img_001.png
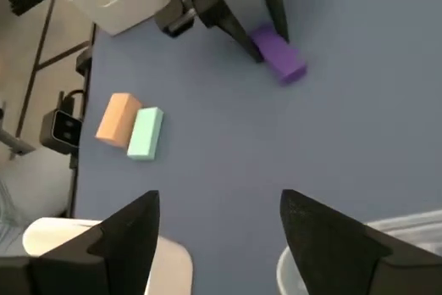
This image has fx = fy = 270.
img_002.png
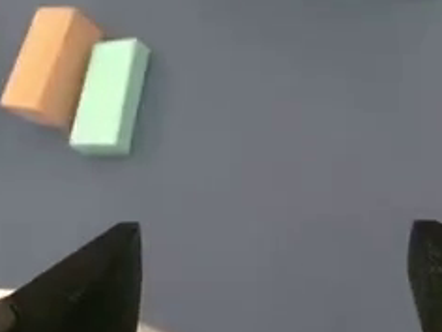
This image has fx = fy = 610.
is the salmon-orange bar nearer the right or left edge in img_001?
Left.
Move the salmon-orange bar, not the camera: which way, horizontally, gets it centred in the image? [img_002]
Right.
